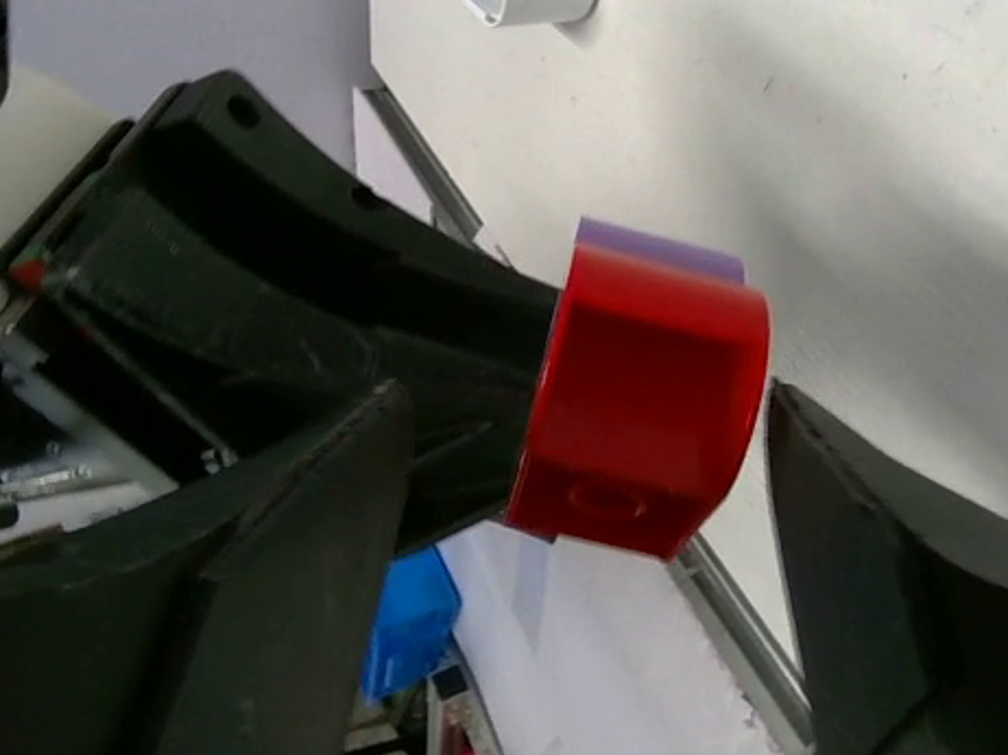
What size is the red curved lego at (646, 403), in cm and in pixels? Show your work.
True size: about 5.0 cm
Edges: (612, 545), (680, 269)
Apparent size = sqrt((680 - 612)^2 + (545 - 269)^2) = 284 px
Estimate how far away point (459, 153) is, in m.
0.559
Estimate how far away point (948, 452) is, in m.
0.251
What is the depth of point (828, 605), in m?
0.104
